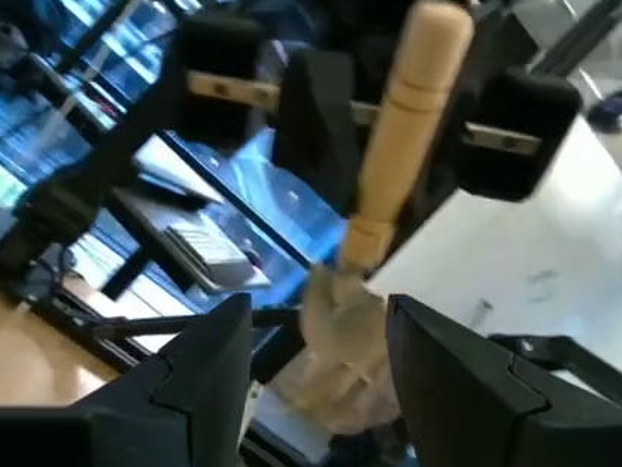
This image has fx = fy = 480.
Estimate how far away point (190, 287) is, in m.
1.087
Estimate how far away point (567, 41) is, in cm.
63.7
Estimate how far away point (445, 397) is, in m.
0.077
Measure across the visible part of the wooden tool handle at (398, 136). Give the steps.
Physical span ≈ 1.9 cm
Edges: (373, 128), (430, 146)
Span in pixels = √((430 - 373)² + (146 - 128)²) = 60 px
